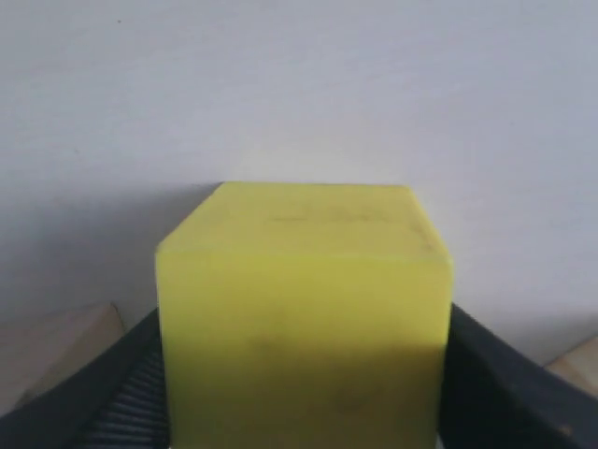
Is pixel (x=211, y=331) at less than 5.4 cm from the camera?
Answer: no
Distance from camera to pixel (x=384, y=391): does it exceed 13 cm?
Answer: no
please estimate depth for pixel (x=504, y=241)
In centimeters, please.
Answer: roughly 14.9 cm
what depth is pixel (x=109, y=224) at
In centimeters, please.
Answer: roughly 16.0 cm
